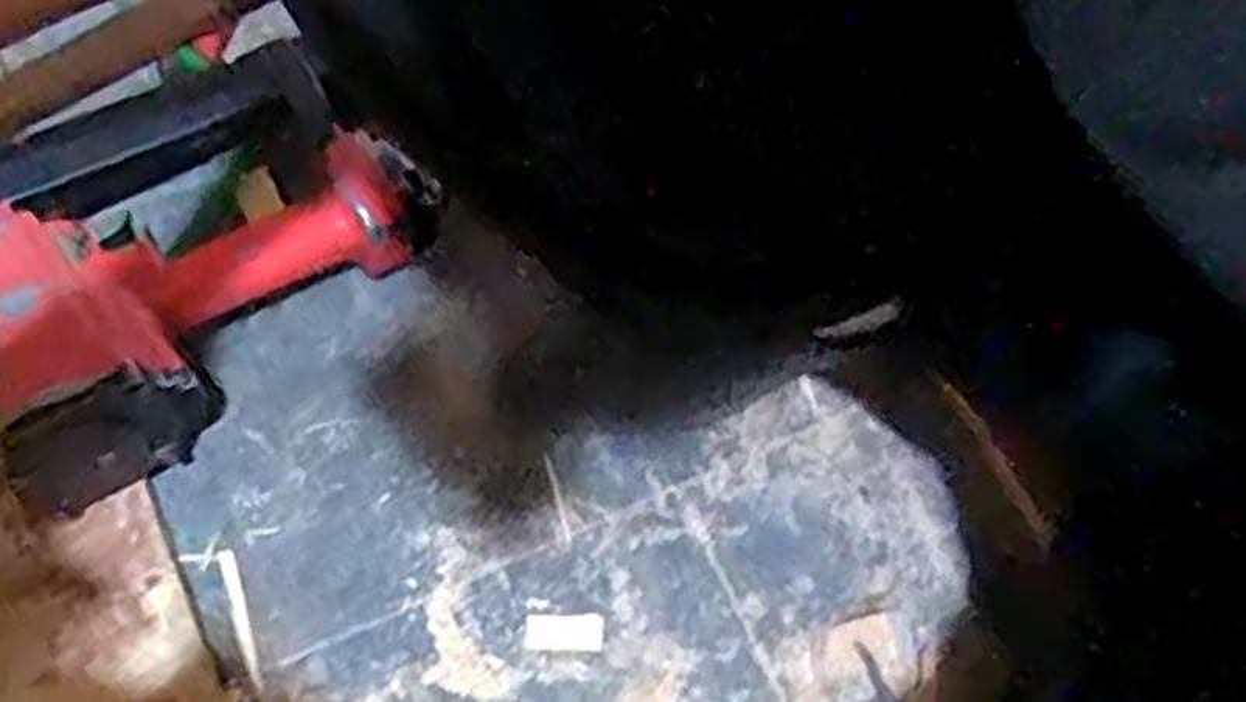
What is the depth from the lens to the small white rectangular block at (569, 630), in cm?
58.8
